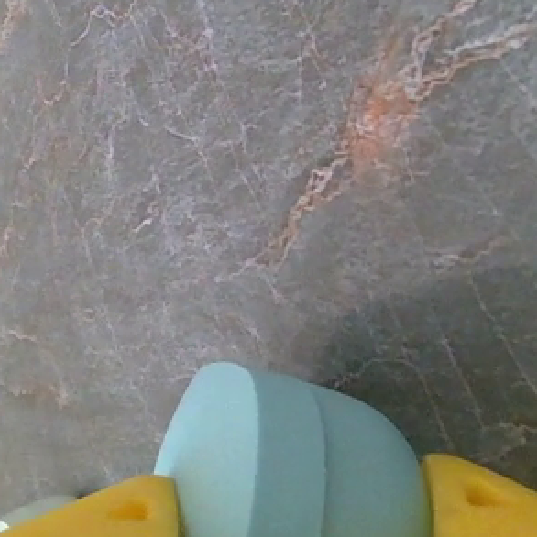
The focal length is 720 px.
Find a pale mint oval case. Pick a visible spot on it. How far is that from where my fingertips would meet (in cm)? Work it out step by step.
Where the fingertips would meet: pixel (309, 503), depth ≈ 9.3 cm
Pale mint oval case: pixel (301, 486), depth ≈ 7.4 cm
Ahead = object depth - fingertip depth = 7.4 - 9.3 = -1.9 cm
Right of the fingertips ≈ -0.1 cm
Down from the fingertips ≈ -0.9 cm
Total distance = √(ahead² + right² + down²) = √((-1.9)² + (-0.1)² + (-0.9)²) = 2.1 cm
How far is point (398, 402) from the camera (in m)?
0.108
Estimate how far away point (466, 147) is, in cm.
9.0
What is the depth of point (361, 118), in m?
0.102
